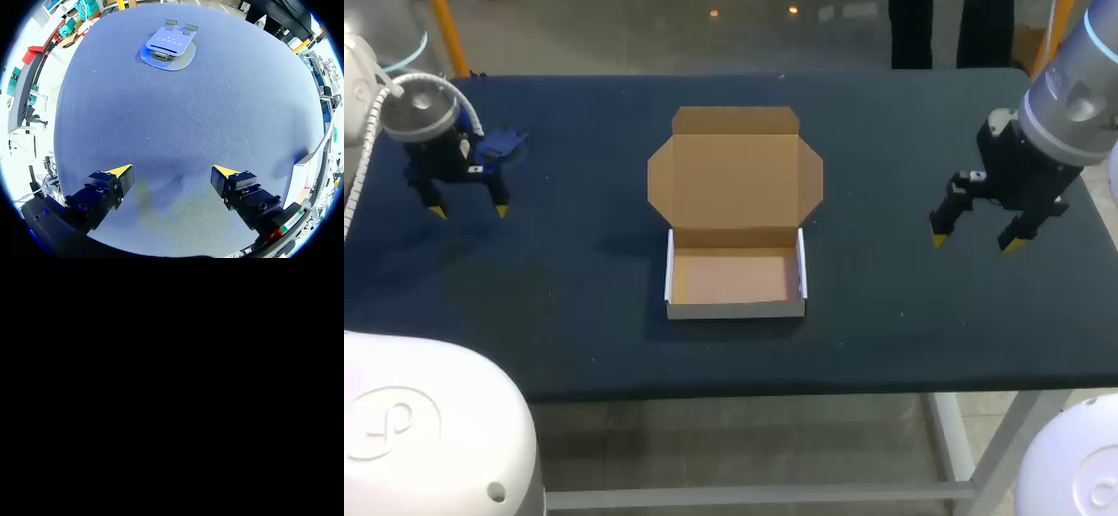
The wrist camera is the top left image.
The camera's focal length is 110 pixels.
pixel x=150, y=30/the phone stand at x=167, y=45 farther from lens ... pixel x=150, y=30
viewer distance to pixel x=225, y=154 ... 13.8 centimeters
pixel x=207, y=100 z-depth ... 14.5 centimeters
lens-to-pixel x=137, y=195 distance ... 12.7 centimeters
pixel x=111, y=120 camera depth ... 13.6 centimeters
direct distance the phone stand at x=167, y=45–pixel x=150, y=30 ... 7.8 centimeters
